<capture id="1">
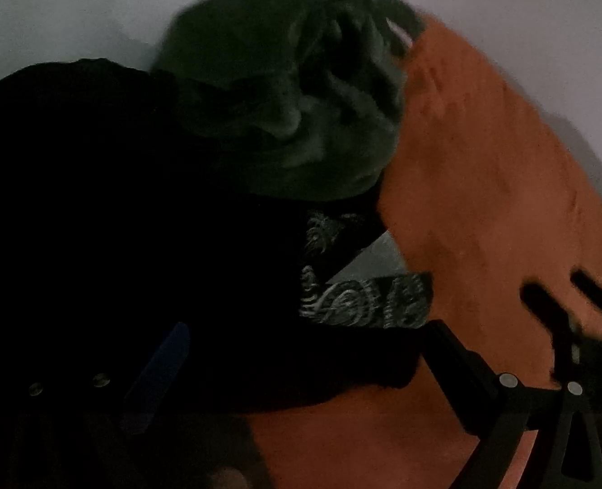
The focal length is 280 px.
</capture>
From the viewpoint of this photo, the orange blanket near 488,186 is 0.355 m away.
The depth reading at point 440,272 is 0.286 m.
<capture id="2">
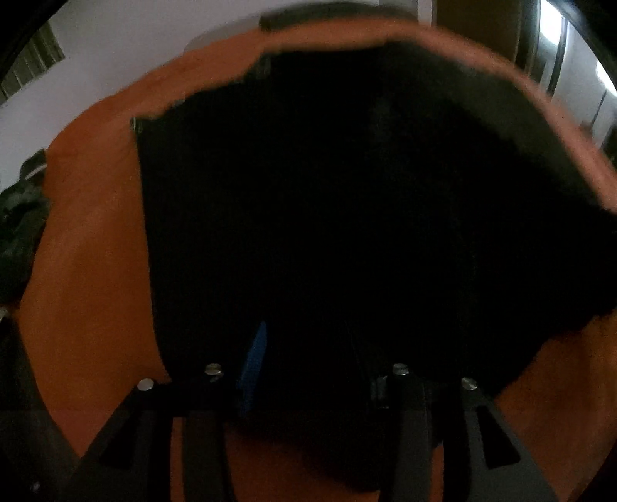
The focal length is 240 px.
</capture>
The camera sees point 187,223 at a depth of 0.157 m.
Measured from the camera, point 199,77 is 0.290 m away.
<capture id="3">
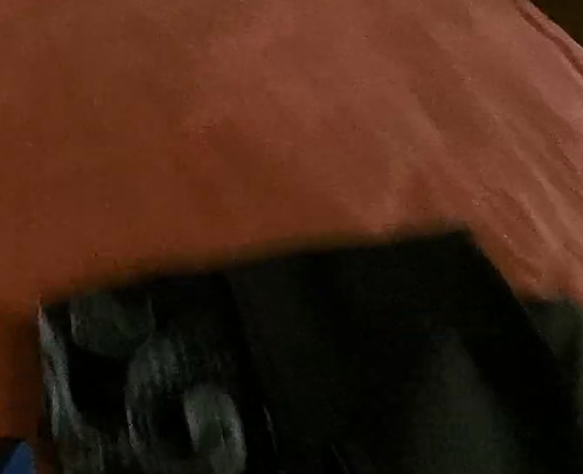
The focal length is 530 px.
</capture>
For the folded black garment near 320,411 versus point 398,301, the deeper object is point 398,301.
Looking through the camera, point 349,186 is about 0.305 m away.
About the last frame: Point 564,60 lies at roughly 0.587 m from the camera.
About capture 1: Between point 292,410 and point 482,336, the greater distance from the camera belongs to point 482,336.
